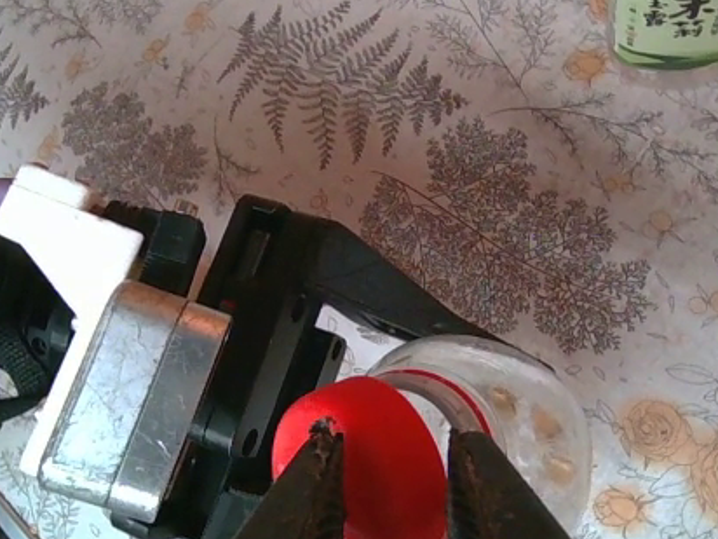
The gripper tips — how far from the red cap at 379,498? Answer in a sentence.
The Euclidean distance from the gripper fingertips to the red cap at 379,498 is 0.006 m.

